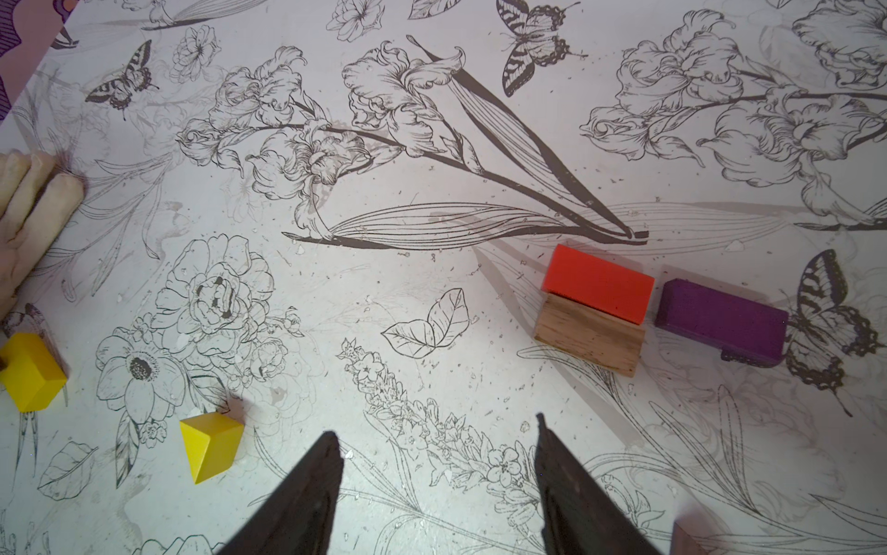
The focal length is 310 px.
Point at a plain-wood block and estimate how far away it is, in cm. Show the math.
Pixel: (589, 334)
Edges: (581, 358), (599, 311)
Size in the image = sqrt((599 - 581)**2 + (358 - 311)**2) = 50 px
Real size ~ 3.0 cm
Depth = focal length * real size / size in the image = 310 * 3.0 / 50 = 18.6 cm
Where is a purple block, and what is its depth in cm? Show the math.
Pixel: (725, 320)
Edges: (715, 346), (731, 294)
Size in the image = sqrt((731 - 715)**2 + (346 - 294)**2) = 54 px
Real size ~ 3.1 cm
Depth = focal length * real size / size in the image = 310 * 3.1 / 54 = 17.8 cm
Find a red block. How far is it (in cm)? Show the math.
Pixel: (583, 278)
Edges: (590, 307), (607, 260)
Size in the image = sqrt((607 - 590)**2 + (307 - 260)**2) = 50 px
Real size ~ 3.0 cm
Depth = focal length * real size / size in the image = 310 * 3.0 / 50 = 18.6 cm
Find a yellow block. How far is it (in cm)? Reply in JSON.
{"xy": [210, 432], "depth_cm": 21.1}
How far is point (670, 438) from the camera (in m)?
0.188
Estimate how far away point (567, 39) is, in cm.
25.2
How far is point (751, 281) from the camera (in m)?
0.197
